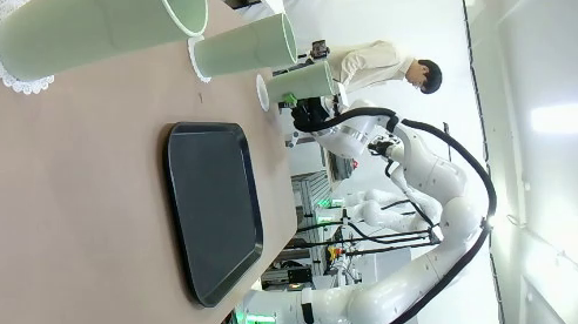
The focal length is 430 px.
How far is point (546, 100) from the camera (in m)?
3.093
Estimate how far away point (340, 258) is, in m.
2.837
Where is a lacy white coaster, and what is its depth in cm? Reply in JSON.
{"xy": [2, 5], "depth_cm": 29.1}
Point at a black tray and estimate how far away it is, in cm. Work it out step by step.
Pixel: (207, 156)
Edges: (200, 124), (230, 289)
Apparent span = sqrt((230 - 200)^2 + (289 - 124)^2) = 168 px
Actual span ≈ 28.1 cm
Depth = focal length * actual span / apparent span = 430 * 28.1 / 168 = 71.9 cm
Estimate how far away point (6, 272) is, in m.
0.285
